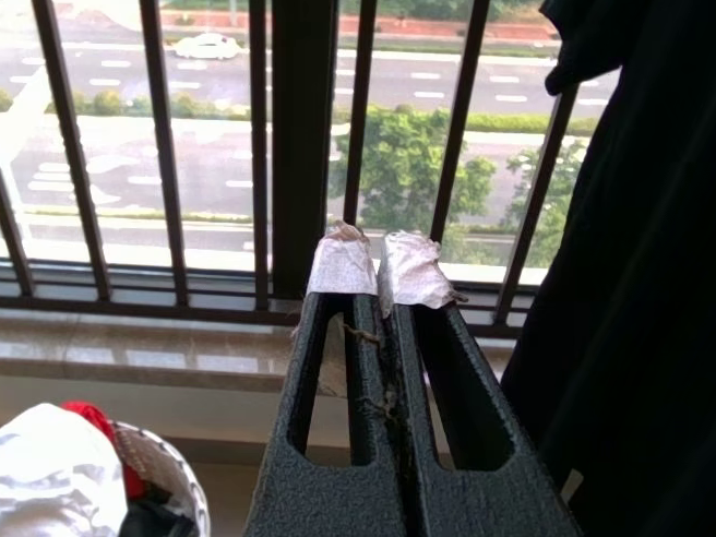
**Is the laundry basket at 179,515 out past 53 cm from the camera?
[A] Yes
[B] No**
[A] Yes

**Estimate depth: the white cloth at 18,536.
[A] 20 cm
[B] 39 cm
[C] 74 cm
[D] 139 cm**
[C] 74 cm

**distance from camera to the surface at 117,270?
[A] 91 cm
[B] 131 cm
[C] 44 cm
[D] 63 cm**
[B] 131 cm

**is the surface at 286,172 further away than 73 cm from cam
[A] Yes
[B] No**
[A] Yes

